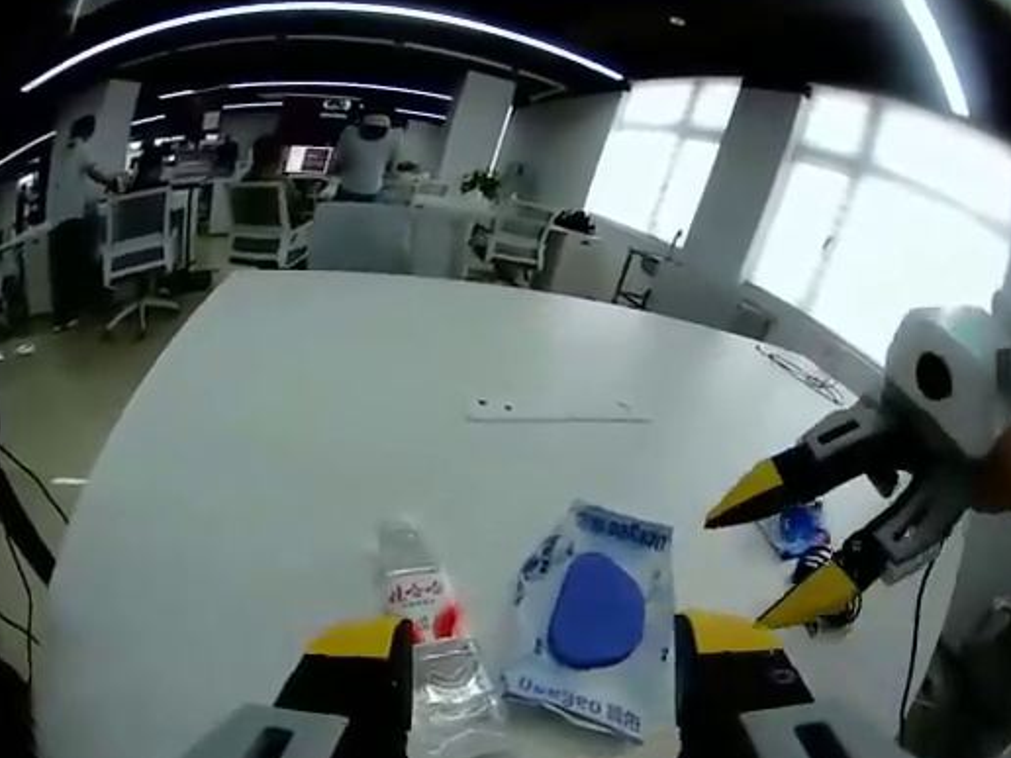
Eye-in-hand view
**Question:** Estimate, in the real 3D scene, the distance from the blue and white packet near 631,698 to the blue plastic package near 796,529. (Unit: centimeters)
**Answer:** Just about 35.0 centimeters.

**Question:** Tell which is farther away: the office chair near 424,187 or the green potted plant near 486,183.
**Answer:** The office chair, I'd say.

